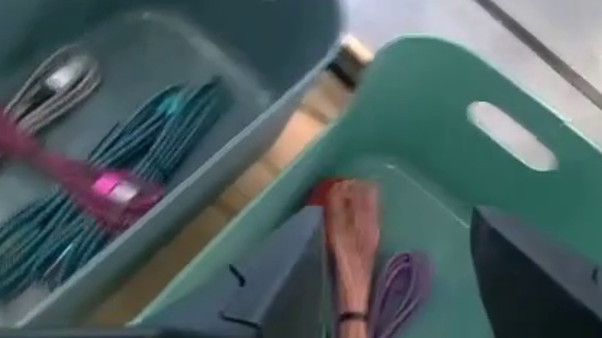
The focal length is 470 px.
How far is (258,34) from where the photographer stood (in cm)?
32.3

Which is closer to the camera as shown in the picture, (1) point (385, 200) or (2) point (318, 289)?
(2) point (318, 289)

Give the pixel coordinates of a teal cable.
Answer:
(64, 232)

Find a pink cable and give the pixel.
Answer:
(25,142)

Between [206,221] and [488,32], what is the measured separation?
165.6 centimetres

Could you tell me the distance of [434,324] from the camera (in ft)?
0.983

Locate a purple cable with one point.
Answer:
(395,295)

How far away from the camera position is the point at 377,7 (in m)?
1.620

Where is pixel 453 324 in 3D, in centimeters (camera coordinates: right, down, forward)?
(10.0, 10.1, 30.0)

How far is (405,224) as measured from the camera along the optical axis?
330mm

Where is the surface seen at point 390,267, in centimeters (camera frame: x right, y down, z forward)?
(5.9, 6.4, 30.3)

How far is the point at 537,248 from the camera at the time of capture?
0.078m

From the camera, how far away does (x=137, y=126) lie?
31.7 cm

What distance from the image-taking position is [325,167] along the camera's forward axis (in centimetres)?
31.2

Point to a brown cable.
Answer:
[351, 250]

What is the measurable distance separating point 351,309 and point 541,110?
0.528 feet

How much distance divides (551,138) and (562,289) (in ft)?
0.726

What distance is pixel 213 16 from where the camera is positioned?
341 mm

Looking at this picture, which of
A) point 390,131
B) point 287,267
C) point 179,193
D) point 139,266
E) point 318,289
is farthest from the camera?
point 390,131

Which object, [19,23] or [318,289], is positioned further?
[19,23]
